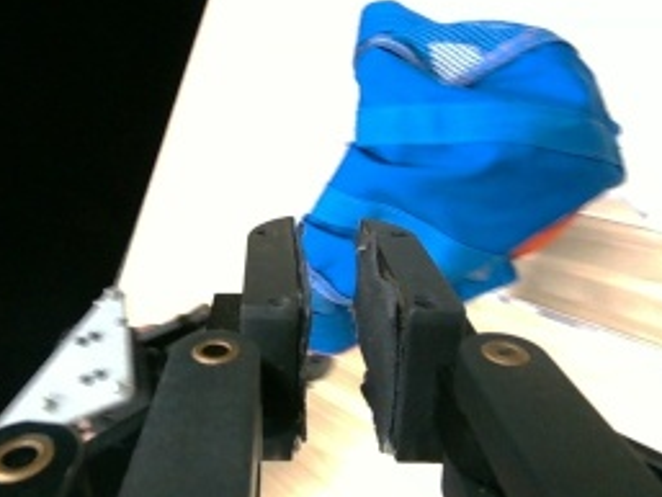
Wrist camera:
Of pixel (1, 493) and pixel (65, 34), the more remote from the camera is pixel (65, 34).
Between pixel (598, 230) and pixel (14, 119), the greater distance from the camera belongs to pixel (14, 119).
A straight line from pixel (191, 109) to pixel (1, 184) would be 0.668 metres long.
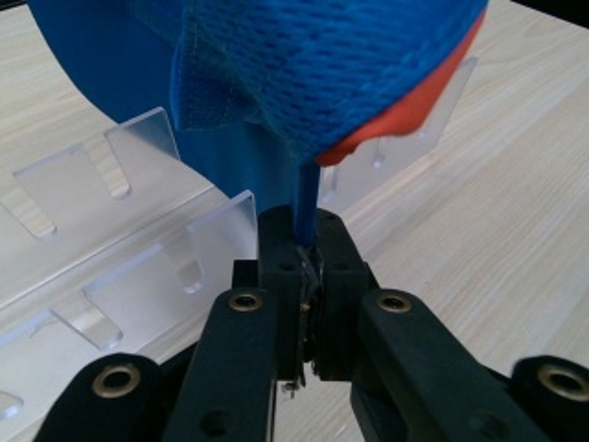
Of pixel (313, 85) and pixel (488, 262), the more remote from the camera is pixel (488, 262).
Between pixel (61, 105) and pixel (2, 290), the greater distance from the camera belongs to pixel (61, 105).
A straight line from pixel (166, 255) to pixel (313, 85) would be 0.092 metres long.
